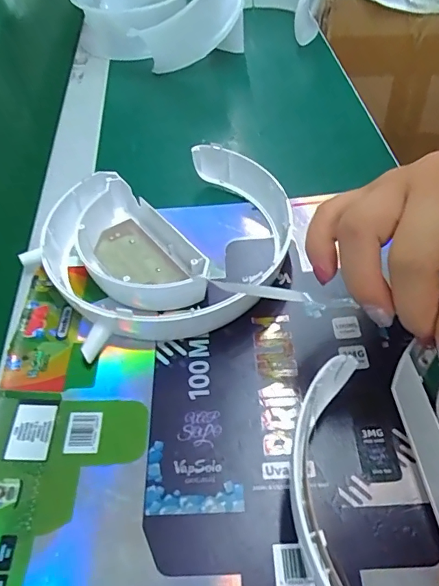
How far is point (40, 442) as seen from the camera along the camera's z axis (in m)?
0.24

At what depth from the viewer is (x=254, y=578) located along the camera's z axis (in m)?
0.20

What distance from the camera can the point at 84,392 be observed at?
25.6cm

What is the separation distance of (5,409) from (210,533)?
0.12 meters

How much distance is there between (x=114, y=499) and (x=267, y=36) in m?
0.53

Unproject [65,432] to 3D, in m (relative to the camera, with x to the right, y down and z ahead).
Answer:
(-0.080, 0.073, 0.241)

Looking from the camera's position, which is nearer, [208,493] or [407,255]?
[407,255]

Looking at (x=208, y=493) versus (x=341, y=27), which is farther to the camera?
(x=341, y=27)

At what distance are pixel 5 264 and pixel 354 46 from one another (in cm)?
94.3

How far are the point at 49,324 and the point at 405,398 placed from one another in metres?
0.21

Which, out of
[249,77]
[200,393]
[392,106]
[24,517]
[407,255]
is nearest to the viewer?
[407,255]

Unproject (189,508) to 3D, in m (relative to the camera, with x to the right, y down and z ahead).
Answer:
(-0.014, 0.100, 0.216)

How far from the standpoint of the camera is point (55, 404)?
0.823 ft

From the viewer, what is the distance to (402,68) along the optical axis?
0.56 metres

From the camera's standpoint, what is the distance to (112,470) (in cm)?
22.8

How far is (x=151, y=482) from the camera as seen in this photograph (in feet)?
0.73

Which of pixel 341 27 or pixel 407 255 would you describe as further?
pixel 341 27

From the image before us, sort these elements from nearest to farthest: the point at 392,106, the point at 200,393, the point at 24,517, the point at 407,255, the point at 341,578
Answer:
the point at 341,578
the point at 407,255
the point at 24,517
the point at 200,393
the point at 392,106

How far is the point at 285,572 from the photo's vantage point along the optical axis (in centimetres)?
19.7

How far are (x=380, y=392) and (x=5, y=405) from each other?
199 millimetres

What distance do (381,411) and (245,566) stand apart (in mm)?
100

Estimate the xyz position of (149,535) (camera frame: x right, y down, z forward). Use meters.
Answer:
(-0.032, 0.109, 0.208)

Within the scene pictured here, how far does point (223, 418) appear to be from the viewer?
244 millimetres
